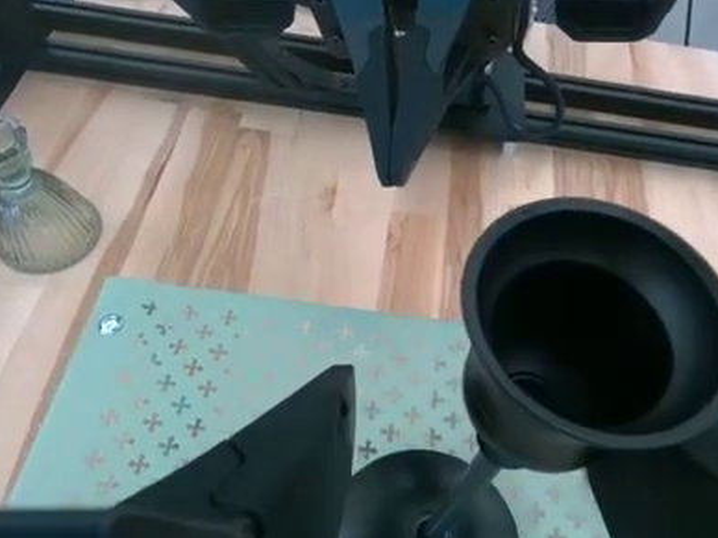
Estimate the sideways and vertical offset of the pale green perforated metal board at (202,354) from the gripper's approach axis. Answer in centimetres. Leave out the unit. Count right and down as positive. -9.4, 5.1
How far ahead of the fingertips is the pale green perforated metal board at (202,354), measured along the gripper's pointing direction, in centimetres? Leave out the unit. 11.8
